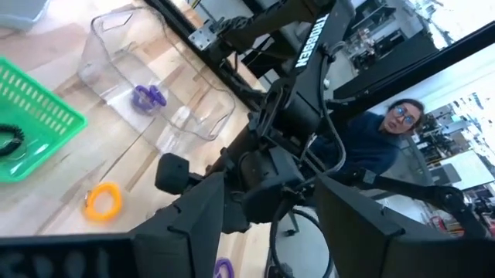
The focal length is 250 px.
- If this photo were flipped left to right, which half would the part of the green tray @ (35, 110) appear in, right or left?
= right
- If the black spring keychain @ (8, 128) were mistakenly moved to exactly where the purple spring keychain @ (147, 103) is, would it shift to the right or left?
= right
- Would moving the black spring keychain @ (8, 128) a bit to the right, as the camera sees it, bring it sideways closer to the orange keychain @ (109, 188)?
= yes
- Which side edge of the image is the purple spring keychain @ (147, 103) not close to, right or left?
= right
